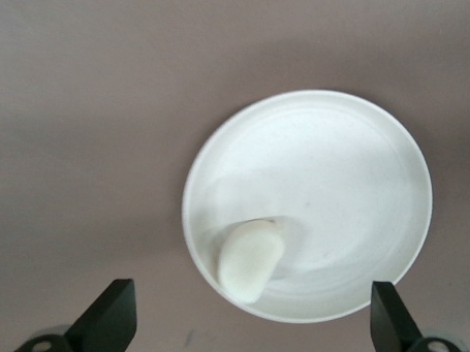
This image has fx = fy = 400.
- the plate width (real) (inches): 8
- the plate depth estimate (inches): 13
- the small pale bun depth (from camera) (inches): 12
